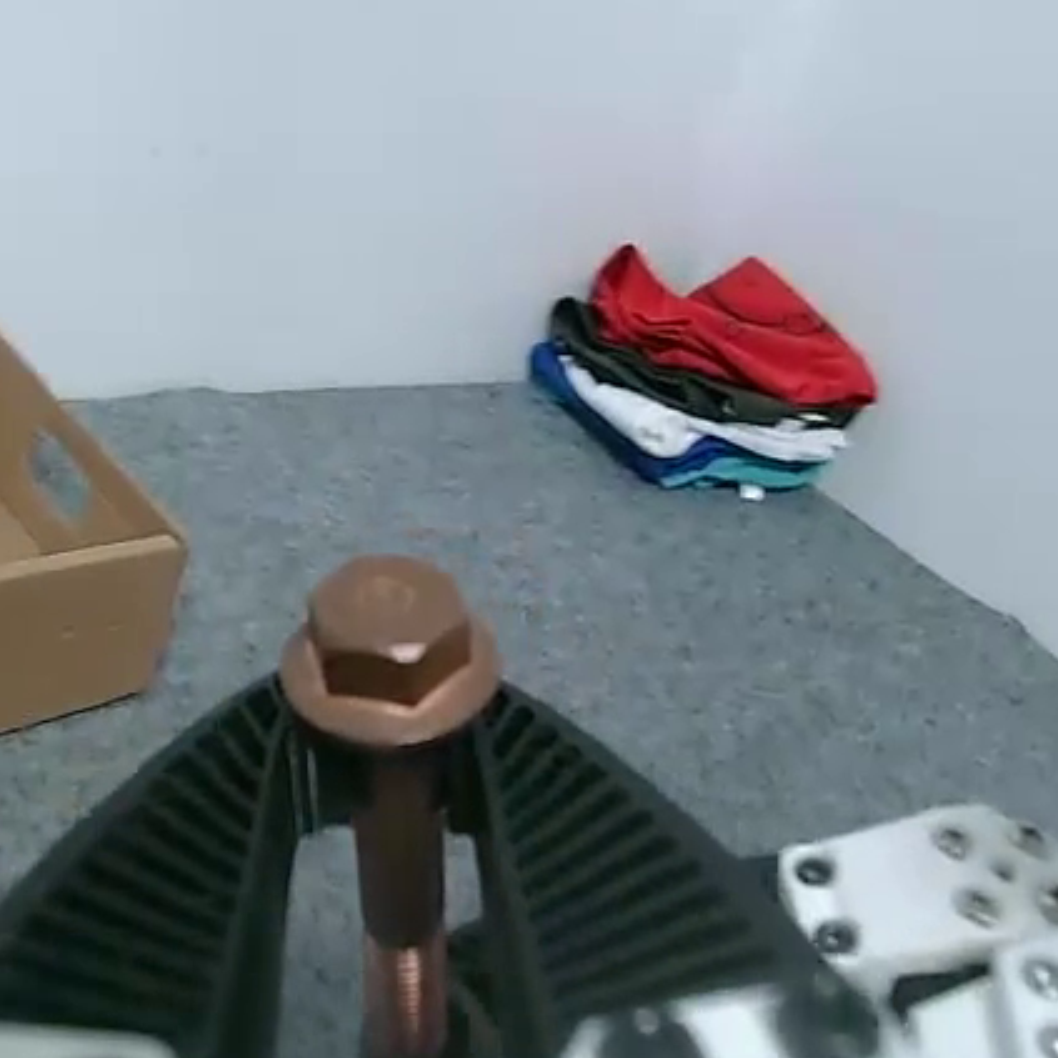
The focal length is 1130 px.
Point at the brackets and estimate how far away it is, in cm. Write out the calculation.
Pixel: (884, 901)
Opposite edges: (915, 817), (955, 967)
Span in the image = √((955 − 915)² + (967 − 817)²) = 155 px
Real span ≈ 2.1 cm
Distance from the camera = focal length × real span ÷ span in the image = 1130 × 2.1 ÷ 155 = 15.3 cm
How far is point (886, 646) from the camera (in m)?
0.615
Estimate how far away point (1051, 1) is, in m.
0.628
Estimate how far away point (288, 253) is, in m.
0.611
